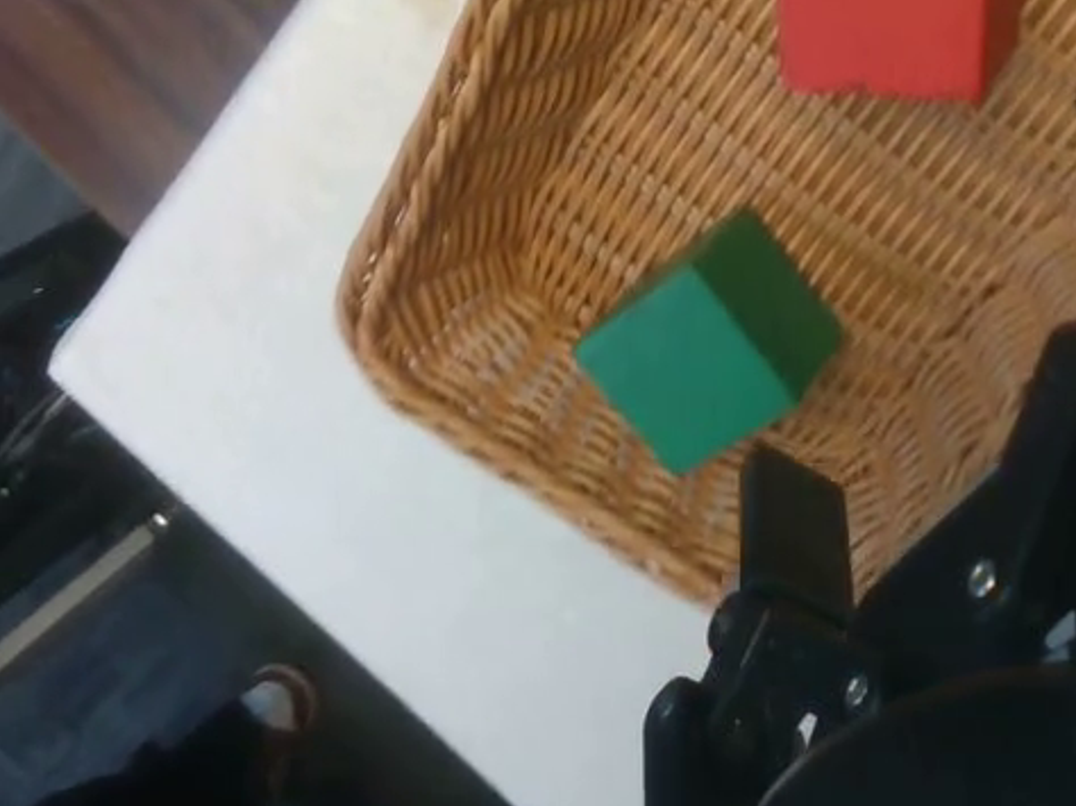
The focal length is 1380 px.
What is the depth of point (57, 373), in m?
0.57
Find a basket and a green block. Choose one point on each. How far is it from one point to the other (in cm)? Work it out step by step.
Basket: pixel (609, 110), depth: about 40.8 cm
Green block: pixel (718, 343), depth: about 37.6 cm
Difference across the image: about 7.9 cm
Depth difference = 40.8 - 37.6 = 3.2 cm
Total distance = sqrt(difference across the image^2 + depth difference^2) = sqrt(7.9^2 + 3.2^2) = 8.5 cm
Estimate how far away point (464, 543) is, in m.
0.55
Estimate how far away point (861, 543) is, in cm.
42.9
